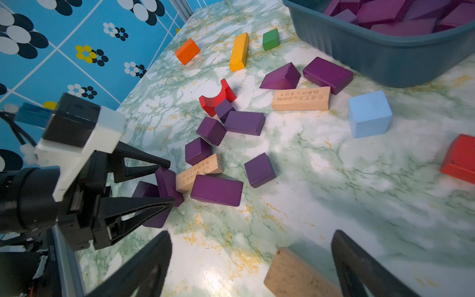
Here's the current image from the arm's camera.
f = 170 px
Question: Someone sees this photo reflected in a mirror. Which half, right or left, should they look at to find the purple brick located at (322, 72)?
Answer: left

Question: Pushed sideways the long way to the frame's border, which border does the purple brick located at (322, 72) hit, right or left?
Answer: left

